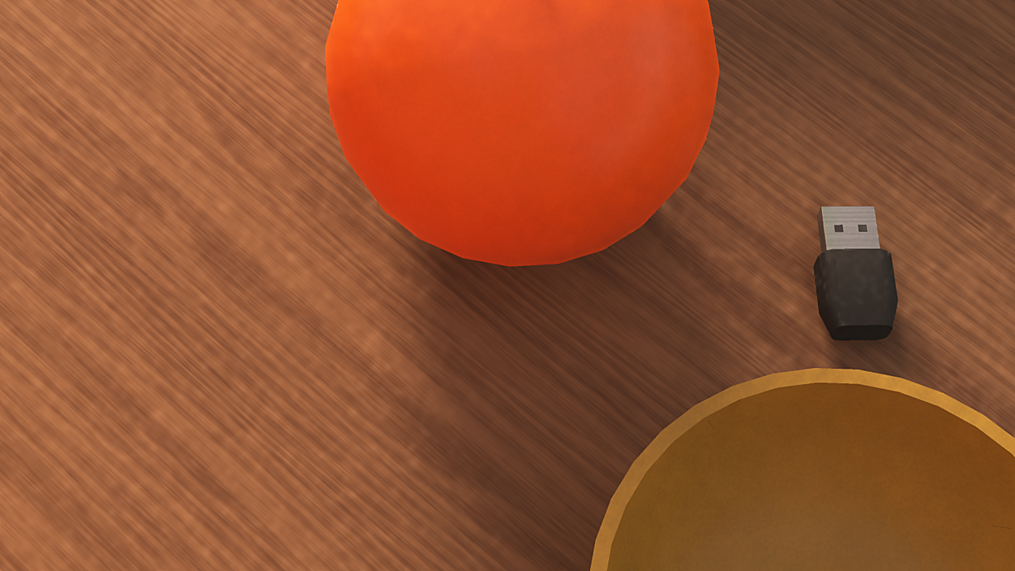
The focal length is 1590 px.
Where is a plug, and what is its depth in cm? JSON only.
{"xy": [854, 275], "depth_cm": 34.0}
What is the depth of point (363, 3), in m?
0.304
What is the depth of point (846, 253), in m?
0.342
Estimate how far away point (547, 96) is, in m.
0.290
